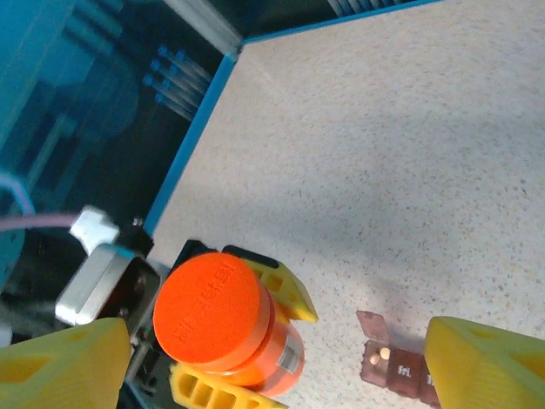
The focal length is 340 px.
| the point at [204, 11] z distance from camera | 30.1 in |
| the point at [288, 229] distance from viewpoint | 19.3 in |
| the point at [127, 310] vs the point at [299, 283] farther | The point at [299, 283] |
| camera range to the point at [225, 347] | 5.2 in |
